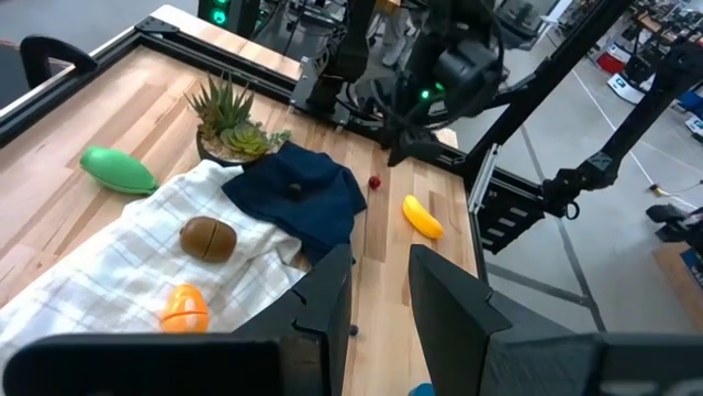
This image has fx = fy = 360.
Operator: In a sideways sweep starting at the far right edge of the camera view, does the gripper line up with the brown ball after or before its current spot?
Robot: After.
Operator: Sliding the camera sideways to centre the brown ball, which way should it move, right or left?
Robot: Left.
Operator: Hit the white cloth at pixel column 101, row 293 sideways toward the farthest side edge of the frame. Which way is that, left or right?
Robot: Right.
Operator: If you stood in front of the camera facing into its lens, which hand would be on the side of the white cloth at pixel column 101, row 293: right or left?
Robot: Right.
